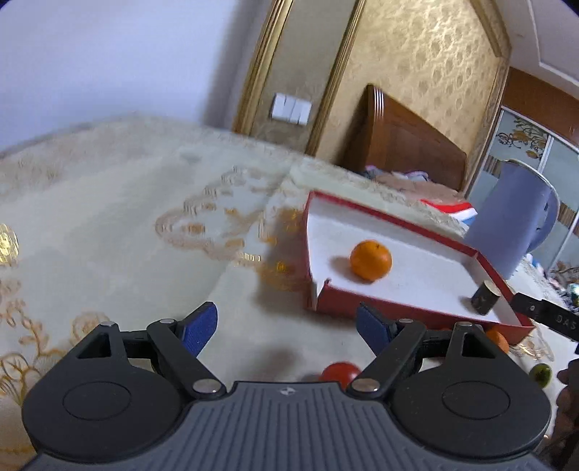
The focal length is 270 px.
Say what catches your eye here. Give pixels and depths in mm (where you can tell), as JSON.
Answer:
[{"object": "red tray", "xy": [409, 312], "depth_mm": 196}, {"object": "bare tablecloth", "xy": [109, 225], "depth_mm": 214}, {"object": "red fruit", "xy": [338, 371], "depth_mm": 141}, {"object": "small green fruit", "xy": [541, 375]}]

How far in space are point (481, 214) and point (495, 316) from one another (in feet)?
0.905

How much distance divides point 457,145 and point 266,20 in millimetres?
2158

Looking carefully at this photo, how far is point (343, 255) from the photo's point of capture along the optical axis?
0.298 m

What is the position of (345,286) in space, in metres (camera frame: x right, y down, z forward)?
(0.055, 0.042, 0.250)

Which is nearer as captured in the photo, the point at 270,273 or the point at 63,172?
the point at 270,273

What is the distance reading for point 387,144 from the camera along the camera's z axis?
4.271 feet

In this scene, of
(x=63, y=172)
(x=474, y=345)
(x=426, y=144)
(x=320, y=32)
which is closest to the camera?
(x=474, y=345)

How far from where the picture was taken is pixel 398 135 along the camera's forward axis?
1.338 meters

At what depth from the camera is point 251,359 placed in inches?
6.08

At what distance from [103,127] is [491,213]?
0.848m

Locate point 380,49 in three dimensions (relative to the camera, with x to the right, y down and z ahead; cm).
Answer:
(46.7, -95.2, 104.5)

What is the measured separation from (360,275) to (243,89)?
0.800 metres

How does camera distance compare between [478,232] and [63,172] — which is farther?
[478,232]

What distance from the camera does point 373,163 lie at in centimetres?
125.9

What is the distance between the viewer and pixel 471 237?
483mm

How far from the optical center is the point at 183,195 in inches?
12.05

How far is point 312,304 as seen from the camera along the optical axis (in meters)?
0.199
